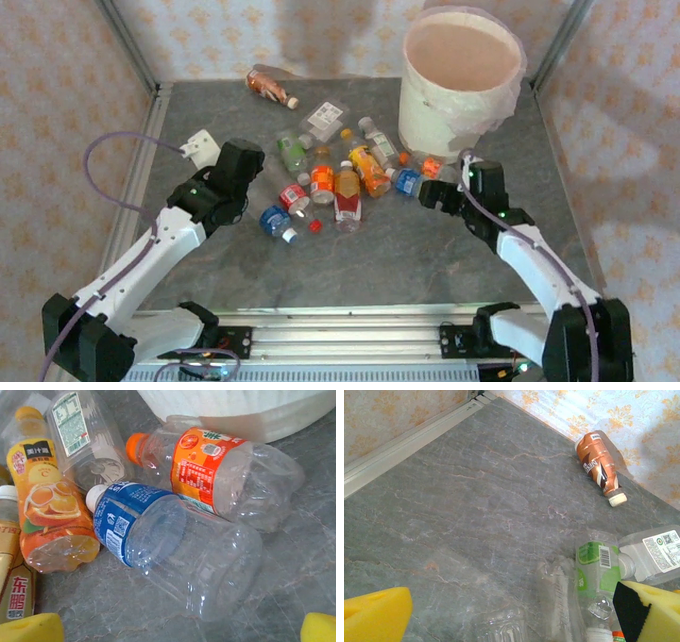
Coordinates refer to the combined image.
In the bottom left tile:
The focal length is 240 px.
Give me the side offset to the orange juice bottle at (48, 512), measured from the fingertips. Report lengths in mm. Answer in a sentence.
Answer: The left/right gap between the gripper fingers and the orange juice bottle at (48, 512) measures 112 millimeters left.
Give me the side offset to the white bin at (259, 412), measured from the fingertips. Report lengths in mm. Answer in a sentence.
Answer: The left/right gap between the gripper fingers and the white bin at (259, 412) measures 54 millimeters right.
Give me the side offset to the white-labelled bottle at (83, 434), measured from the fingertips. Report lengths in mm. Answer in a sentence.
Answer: The left/right gap between the gripper fingers and the white-labelled bottle at (83, 434) measures 87 millimeters left.
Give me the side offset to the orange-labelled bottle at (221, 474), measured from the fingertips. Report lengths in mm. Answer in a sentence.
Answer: The left/right gap between the gripper fingers and the orange-labelled bottle at (221, 474) measures 27 millimeters right.
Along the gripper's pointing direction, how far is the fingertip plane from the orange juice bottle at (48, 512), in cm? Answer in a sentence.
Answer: The axial distance from the jaws to the orange juice bottle at (48, 512) is 12.3 centimeters.
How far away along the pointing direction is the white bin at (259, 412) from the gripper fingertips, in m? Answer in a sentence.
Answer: Ignoring sideways offset, the white bin at (259, 412) is ahead of the fingertips along the approach axis by 0.119 meters.
